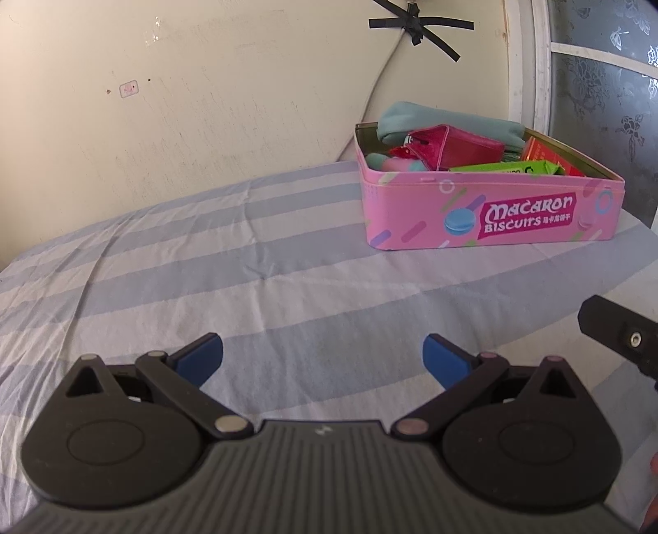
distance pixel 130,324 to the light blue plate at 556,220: Light blue plate not visible
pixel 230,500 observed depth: 38 millimeters
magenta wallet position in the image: 457,150
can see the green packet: Yes
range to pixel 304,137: 484 millimeters
